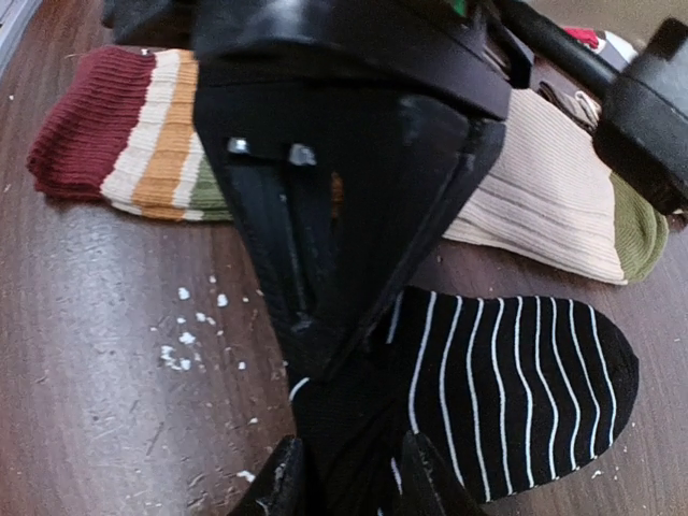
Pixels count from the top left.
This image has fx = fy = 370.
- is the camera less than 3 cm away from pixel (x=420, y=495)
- no
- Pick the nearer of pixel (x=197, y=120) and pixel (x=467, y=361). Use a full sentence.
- In this photo, of pixel (x=197, y=120) and pixel (x=467, y=361), the one closer to the camera is pixel (x=197, y=120).
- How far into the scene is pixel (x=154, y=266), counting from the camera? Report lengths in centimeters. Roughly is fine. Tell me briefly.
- The distance between the lens and pixel (x=154, y=266) is 11 cm.
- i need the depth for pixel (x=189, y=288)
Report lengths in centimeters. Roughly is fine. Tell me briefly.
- From the lens, pixel (x=189, y=288) is about 11 cm away.
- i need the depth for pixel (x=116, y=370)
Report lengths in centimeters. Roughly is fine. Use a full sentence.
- In this image, the depth of pixel (x=116, y=370) is roughly 9 cm.
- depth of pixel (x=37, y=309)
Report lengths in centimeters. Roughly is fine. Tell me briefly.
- From the lens, pixel (x=37, y=309) is about 9 cm away.
